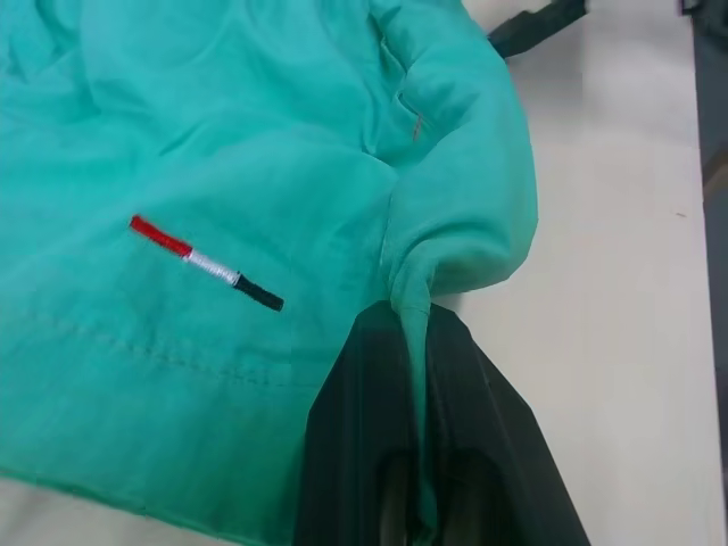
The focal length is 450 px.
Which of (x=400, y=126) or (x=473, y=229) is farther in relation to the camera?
(x=400, y=126)

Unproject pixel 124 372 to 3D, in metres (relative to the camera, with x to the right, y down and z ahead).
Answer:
(-0.049, 0.020, 0.091)

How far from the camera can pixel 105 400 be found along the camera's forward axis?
87 mm

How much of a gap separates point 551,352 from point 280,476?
100mm

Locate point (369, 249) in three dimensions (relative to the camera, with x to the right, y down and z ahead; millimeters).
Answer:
(1, -7, 123)

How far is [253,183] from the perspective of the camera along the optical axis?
5.04 inches

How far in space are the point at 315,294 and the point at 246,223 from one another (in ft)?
0.092

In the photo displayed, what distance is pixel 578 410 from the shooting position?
0.137 m

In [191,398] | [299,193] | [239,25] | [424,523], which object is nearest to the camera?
[424,523]

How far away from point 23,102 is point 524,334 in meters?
0.203

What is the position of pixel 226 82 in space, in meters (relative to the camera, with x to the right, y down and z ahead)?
(-0.052, -0.073, 0.169)

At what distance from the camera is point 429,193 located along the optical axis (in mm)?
104

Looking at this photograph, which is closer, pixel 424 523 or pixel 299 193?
pixel 424 523

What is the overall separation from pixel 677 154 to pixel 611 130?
31mm

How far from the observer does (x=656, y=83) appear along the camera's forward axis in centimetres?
23.6

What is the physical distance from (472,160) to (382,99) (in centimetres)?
7.2

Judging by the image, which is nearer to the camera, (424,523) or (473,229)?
(424,523)

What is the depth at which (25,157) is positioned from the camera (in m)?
0.152

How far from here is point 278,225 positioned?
12.3 cm

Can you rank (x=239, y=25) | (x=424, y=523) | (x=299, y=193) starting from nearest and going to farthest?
1. (x=424, y=523)
2. (x=299, y=193)
3. (x=239, y=25)

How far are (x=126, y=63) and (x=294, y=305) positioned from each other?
12.9 centimetres

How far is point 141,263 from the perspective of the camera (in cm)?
10.7

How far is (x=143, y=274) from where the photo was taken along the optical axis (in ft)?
0.345
